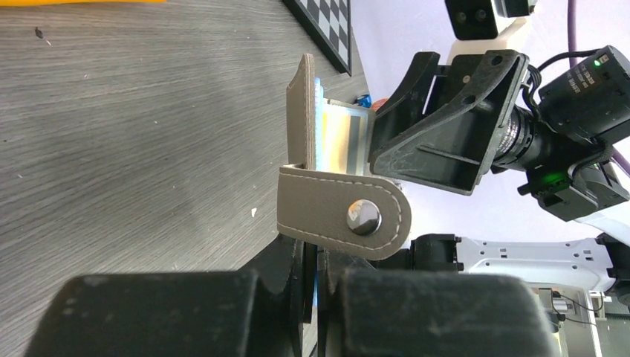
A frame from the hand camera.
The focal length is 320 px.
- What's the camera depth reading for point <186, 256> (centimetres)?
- Point <186, 256> sits about 25.7 cm away.
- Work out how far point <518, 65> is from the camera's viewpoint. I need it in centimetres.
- About 21.0 cm from the camera.
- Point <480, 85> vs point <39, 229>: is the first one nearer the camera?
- No.
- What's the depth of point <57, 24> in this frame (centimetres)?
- I'd estimate 20.3 cm.
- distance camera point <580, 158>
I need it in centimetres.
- Close to 27.7 cm.
